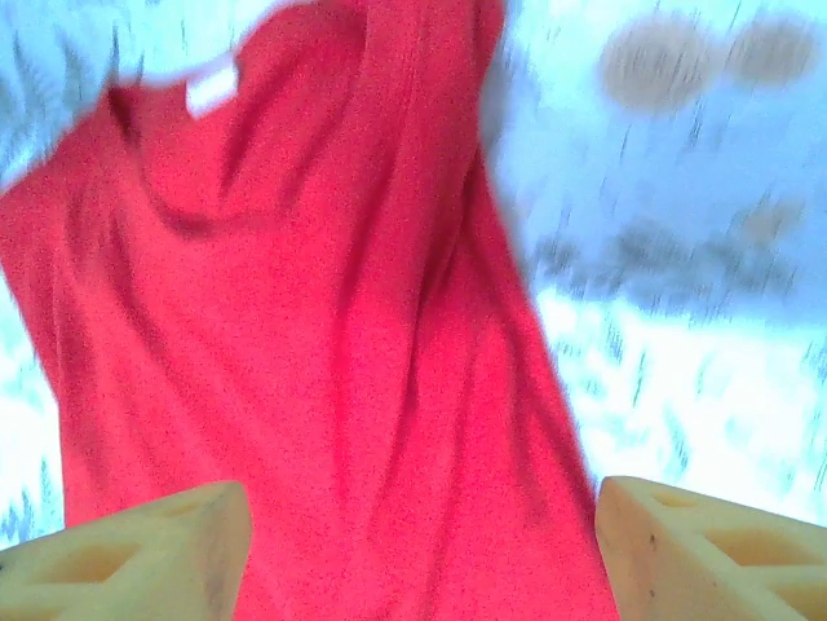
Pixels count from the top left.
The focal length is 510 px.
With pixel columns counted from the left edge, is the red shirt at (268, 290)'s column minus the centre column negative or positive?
negative
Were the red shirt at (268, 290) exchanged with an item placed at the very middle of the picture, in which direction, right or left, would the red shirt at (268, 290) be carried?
right
